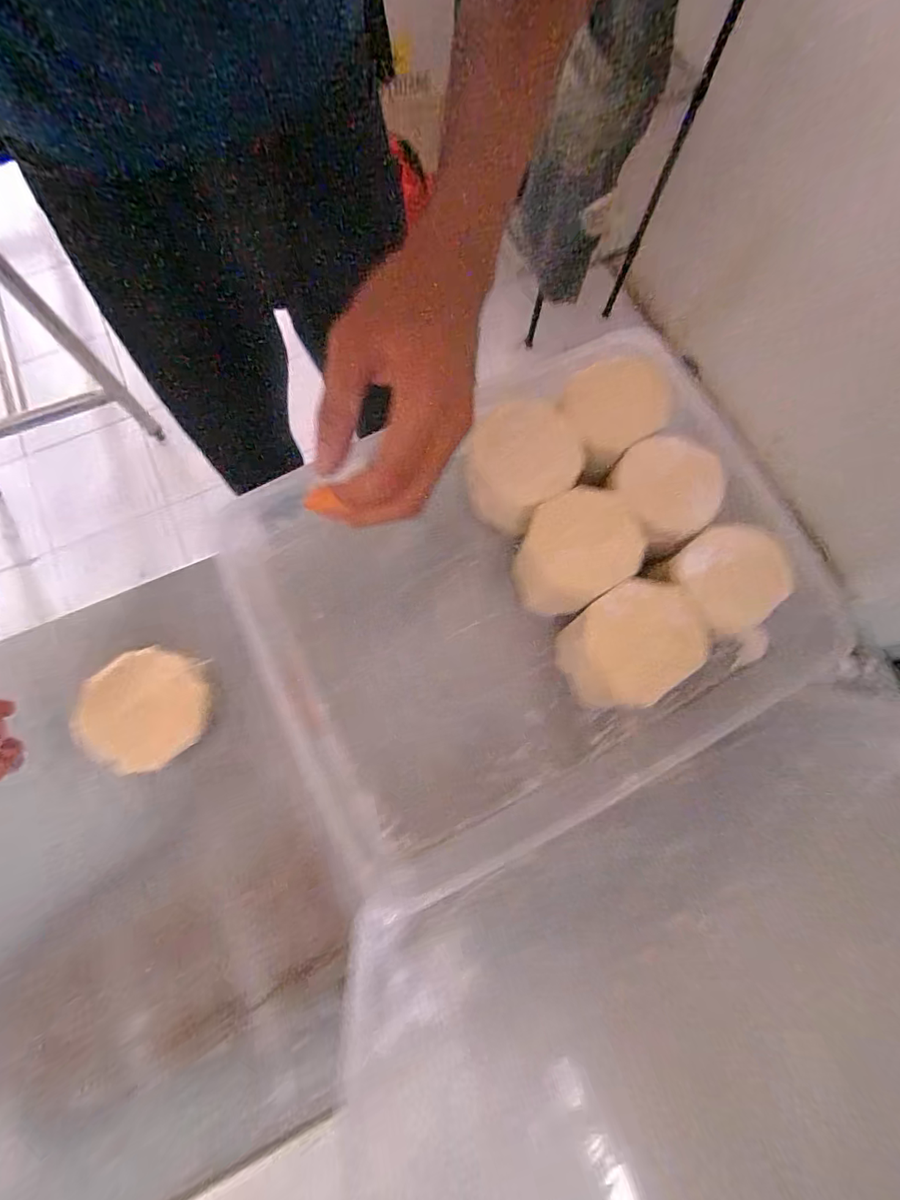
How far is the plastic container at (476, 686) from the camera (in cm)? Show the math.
Edge pixels: (285, 736), (759, 473)
Real span ≈ 41.1 cm
Span in pixels = √((759 − 285)² + (736 − 473)²) = 542 px
Focal length ≈ 470 px
Depth = focal length × real span ÷ span in pixels = 470 × 41.1 ÷ 542 = 35.6 cm
